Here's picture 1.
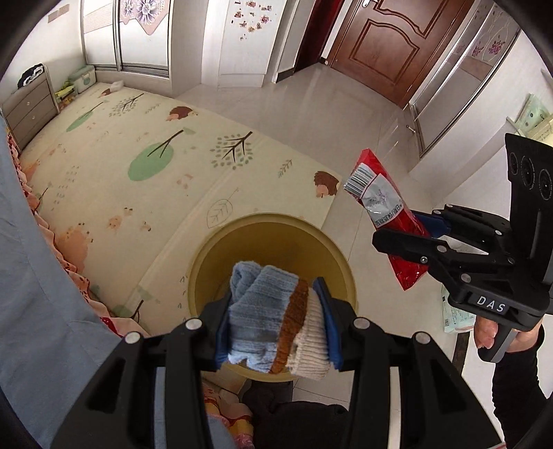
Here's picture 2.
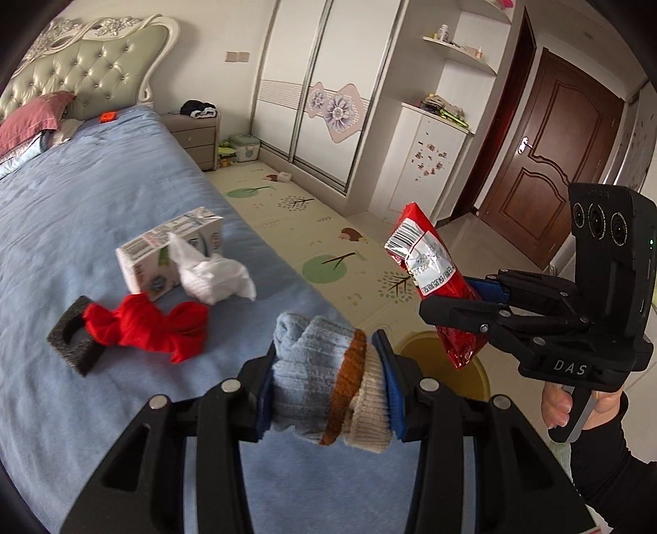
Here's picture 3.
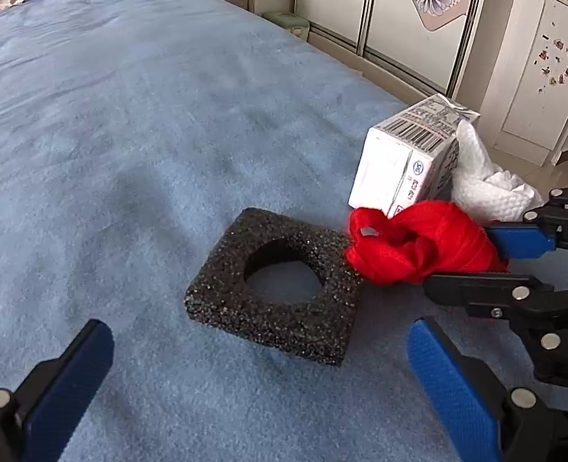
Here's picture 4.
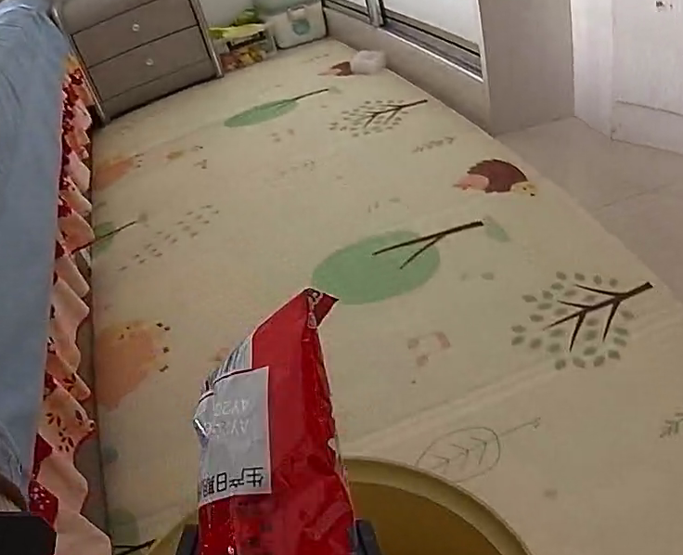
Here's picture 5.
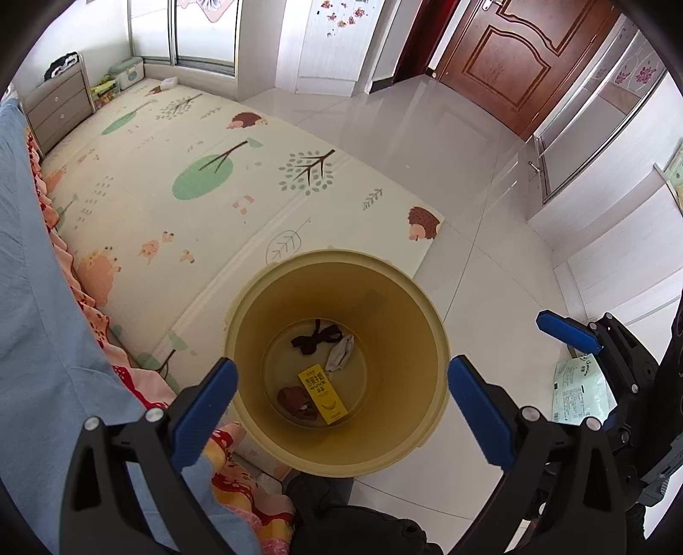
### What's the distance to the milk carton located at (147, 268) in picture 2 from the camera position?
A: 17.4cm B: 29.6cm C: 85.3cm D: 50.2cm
A

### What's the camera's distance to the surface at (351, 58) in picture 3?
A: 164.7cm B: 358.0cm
A

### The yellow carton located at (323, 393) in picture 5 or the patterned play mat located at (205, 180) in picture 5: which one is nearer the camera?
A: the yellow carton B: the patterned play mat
A

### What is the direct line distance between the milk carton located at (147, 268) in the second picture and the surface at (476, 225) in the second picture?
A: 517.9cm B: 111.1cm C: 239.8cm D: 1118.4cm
C

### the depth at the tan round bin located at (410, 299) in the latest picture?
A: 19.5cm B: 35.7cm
B

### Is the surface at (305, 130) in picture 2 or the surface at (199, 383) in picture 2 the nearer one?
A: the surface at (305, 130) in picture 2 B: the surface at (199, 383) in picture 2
B

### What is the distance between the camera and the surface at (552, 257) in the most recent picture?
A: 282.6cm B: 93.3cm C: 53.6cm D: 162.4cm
B

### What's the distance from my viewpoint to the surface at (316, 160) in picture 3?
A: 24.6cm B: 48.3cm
A

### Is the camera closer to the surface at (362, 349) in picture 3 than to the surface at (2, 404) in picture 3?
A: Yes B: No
B

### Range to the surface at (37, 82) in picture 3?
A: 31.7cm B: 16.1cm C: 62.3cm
A

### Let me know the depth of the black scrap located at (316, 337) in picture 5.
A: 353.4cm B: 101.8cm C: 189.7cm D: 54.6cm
D

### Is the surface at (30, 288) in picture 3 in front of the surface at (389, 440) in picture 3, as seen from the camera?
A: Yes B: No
B

